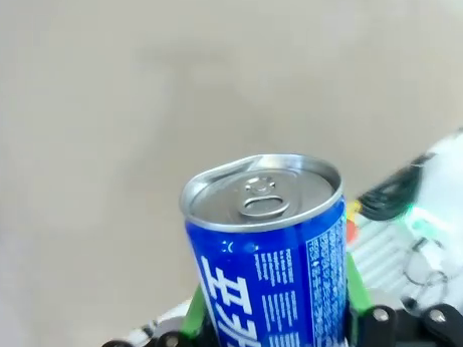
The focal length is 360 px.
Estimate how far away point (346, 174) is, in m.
0.414
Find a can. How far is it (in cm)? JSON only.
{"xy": [265, 215], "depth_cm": 9.7}
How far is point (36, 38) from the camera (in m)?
0.282
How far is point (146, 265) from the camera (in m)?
0.372
